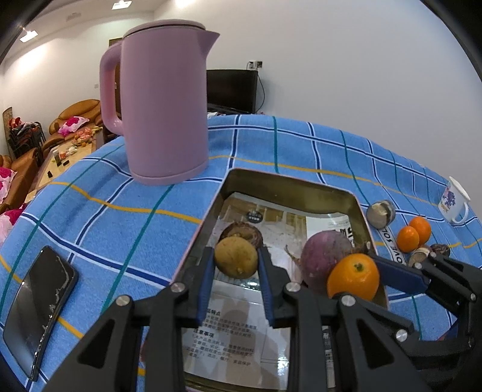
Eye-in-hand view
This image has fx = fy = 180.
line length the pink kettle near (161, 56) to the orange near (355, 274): 0.268 m
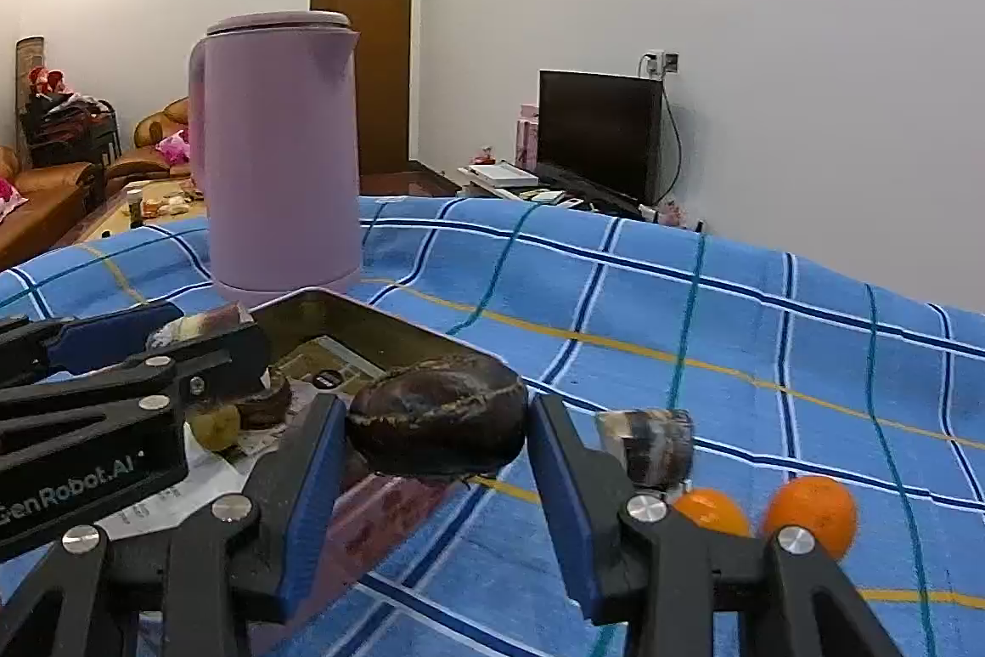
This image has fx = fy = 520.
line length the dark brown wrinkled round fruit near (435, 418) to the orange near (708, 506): 0.144 m
